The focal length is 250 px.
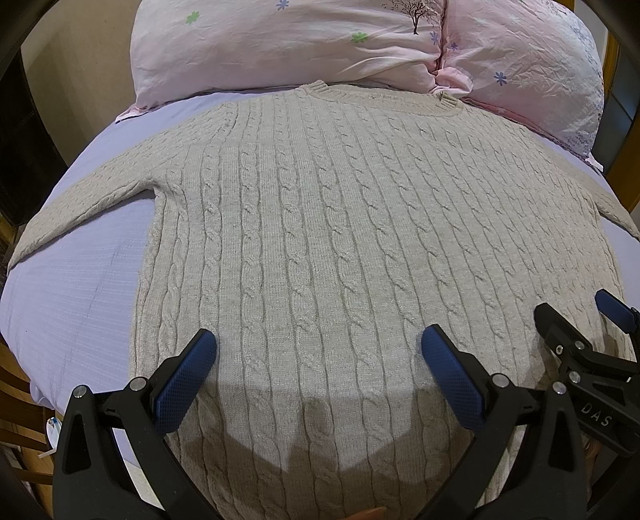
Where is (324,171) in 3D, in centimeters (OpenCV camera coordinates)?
(0.5, -6.5, 16.9)

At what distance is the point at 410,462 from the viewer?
3.22 inches

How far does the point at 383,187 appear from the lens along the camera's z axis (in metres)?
0.161

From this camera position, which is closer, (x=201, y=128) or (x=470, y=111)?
(x=201, y=128)

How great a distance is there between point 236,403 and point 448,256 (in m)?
0.141

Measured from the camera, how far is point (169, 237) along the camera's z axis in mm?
142

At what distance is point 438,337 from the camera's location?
0.318ft

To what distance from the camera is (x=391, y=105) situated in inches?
9.35

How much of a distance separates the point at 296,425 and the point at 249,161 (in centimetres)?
17.5

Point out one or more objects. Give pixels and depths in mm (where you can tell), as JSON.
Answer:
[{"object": "bed", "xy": [80, 280]}, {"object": "sweater", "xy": [320, 240], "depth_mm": 140}, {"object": "pillows", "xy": [280, 44]}]

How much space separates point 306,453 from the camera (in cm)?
8.7

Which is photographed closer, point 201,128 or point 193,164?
point 193,164

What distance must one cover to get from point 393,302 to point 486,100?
421 millimetres

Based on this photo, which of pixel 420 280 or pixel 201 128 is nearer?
pixel 420 280

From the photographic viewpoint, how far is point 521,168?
7.37 inches

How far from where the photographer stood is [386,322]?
0.384 ft

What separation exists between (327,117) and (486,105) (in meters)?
0.322

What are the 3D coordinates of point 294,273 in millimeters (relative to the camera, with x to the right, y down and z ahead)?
(-13, 6, 130)
